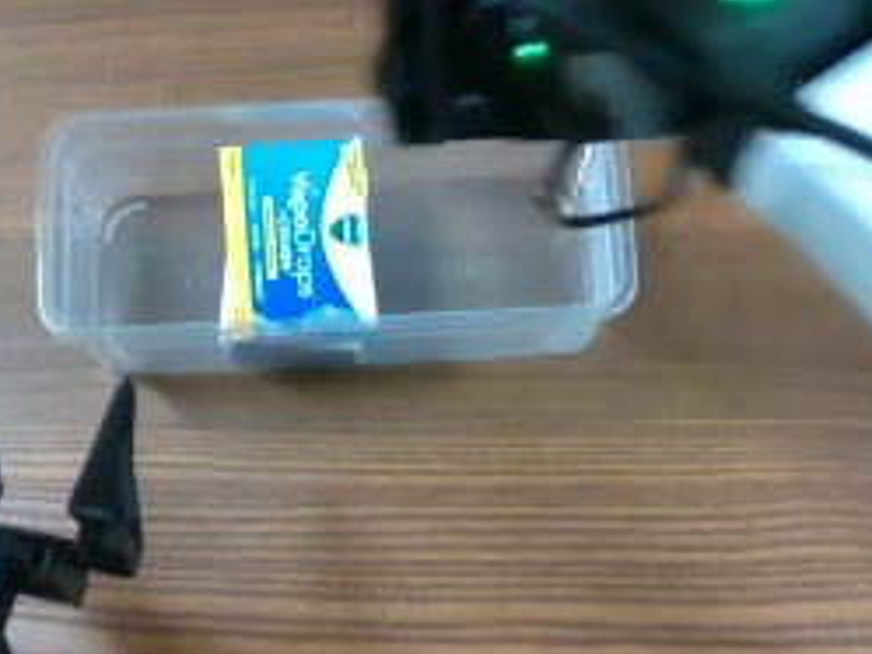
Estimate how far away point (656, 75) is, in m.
0.46
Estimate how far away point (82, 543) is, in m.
0.70
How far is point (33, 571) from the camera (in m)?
0.68
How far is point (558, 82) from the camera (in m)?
0.58
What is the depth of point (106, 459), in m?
0.70
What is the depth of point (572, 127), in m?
0.64
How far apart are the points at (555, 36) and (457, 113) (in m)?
0.06
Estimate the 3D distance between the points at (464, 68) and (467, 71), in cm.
0.2
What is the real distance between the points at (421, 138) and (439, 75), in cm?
3.2
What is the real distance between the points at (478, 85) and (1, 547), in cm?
28.3
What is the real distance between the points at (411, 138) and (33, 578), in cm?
24.8
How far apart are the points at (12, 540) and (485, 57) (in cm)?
31.1
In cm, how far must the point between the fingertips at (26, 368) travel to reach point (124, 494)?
7.5
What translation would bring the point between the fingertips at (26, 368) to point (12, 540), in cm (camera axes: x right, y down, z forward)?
-0.2, 7.8, -1.8
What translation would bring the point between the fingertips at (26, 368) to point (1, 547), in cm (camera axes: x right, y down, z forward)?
0.4, 7.5, -6.0
